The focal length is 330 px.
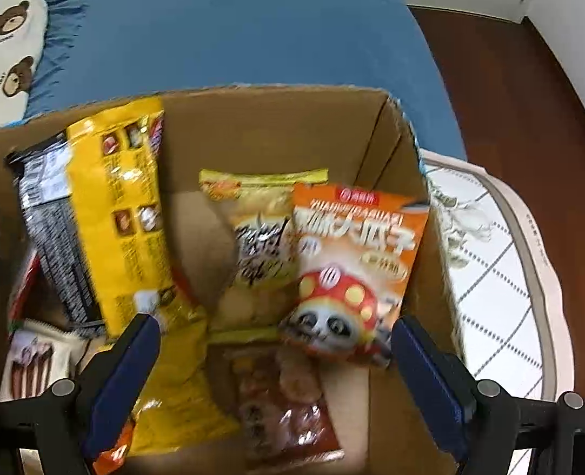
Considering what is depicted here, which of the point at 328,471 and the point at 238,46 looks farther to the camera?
the point at 238,46

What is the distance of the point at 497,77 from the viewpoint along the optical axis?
122.6 centimetres

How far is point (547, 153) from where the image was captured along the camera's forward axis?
111.2 cm

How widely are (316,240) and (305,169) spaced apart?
0.072 m

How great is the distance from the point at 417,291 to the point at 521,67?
5.929ft

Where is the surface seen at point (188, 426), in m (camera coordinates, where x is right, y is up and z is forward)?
(-0.063, -0.119, 0.178)

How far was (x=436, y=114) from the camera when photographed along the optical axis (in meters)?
0.664

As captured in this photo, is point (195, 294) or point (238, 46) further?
point (238, 46)

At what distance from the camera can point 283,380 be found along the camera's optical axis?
8.01 inches

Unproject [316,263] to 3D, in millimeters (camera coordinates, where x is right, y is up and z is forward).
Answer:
(13, -14, 183)

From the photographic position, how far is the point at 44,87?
29.02 inches

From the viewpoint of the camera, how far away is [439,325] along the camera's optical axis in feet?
0.475

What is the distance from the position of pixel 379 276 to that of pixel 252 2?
911mm

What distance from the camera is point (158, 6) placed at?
78.7cm

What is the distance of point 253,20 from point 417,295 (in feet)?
2.780

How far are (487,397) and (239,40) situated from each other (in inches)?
33.87

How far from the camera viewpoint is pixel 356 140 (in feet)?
0.700

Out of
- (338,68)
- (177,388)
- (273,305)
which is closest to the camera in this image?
(177,388)

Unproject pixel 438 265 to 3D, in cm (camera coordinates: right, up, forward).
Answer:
(6.9, -1.3, 14.8)

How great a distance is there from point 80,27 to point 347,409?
126.5cm

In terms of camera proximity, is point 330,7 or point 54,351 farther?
point 330,7

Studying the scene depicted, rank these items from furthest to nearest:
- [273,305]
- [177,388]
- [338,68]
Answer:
1. [338,68]
2. [273,305]
3. [177,388]

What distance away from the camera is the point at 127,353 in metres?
0.085
